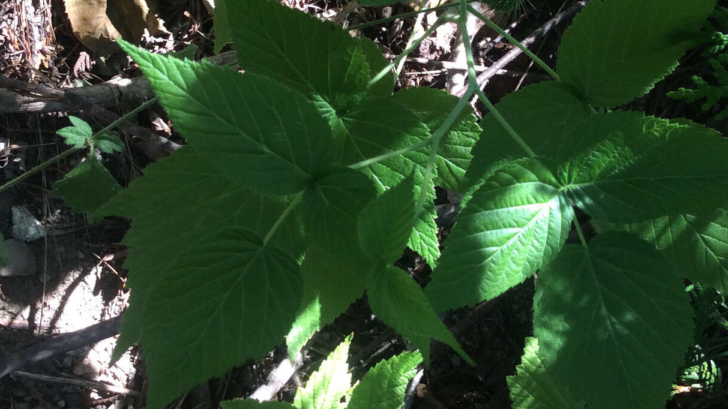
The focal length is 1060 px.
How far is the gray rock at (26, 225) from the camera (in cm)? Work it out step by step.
Edges: (25, 206), (25, 242)
Actual size ≈ 1.9 cm
Apparent size = 242 − 206 = 36 px
Distance = focal length × actual size / apparent size = 1060 × 1.9 / 36 = 55.9 cm
